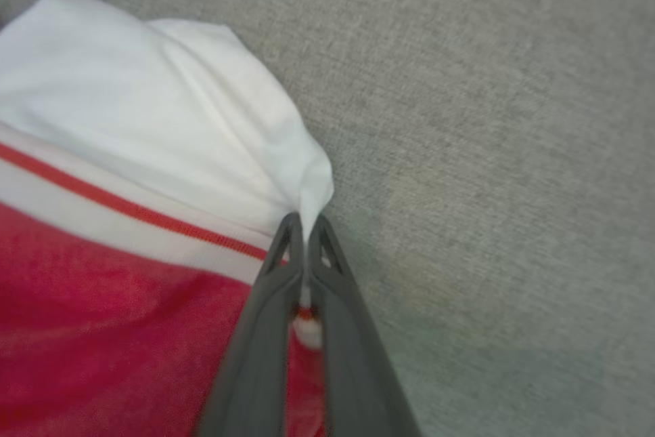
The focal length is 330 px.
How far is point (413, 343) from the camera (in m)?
0.104
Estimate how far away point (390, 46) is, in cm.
10.1
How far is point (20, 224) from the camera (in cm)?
11.1
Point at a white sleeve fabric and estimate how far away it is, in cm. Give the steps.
Position in the image: (143, 125)
Opposite edges: (117, 175), (185, 20)
Span in the image = √((185 - 117)² + (175 - 20)²) = 169 px
True span ≈ 5.4 cm
Depth = focal length · true span / span in the image = 330 · 5.4 / 169 = 10.5 cm
